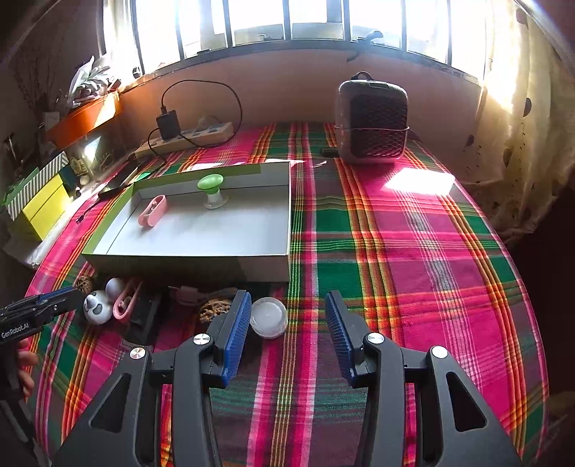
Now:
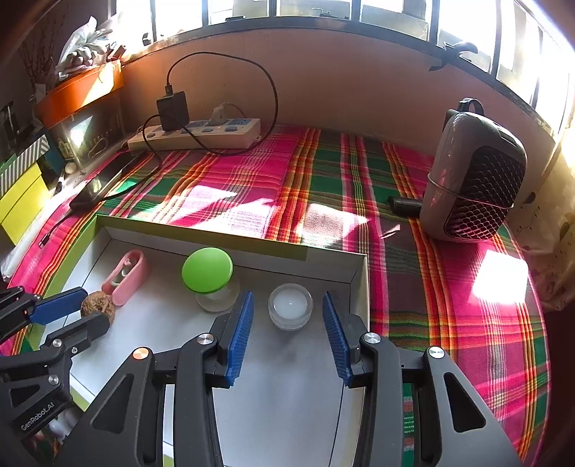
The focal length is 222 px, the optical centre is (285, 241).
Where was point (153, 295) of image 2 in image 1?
[177, 212]
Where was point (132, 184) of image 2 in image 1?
[148, 173]
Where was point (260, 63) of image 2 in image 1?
[226, 82]
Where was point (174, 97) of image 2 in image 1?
[168, 115]
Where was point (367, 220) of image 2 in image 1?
[303, 161]
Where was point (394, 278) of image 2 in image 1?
[320, 182]
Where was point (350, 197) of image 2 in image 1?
[293, 153]
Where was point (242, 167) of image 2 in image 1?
[223, 151]
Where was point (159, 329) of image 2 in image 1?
[182, 224]
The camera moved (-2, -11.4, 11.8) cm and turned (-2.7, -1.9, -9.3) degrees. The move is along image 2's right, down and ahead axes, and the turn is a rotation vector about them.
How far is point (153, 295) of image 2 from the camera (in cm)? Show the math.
Match in image 1: (177, 212)
Lens distortion: too large to triangulate
Depth ≈ 14.7 cm
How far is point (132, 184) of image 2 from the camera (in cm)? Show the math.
Match in image 1: (148, 173)
Lens distortion: too large to triangulate
Depth ≈ 25.2 cm
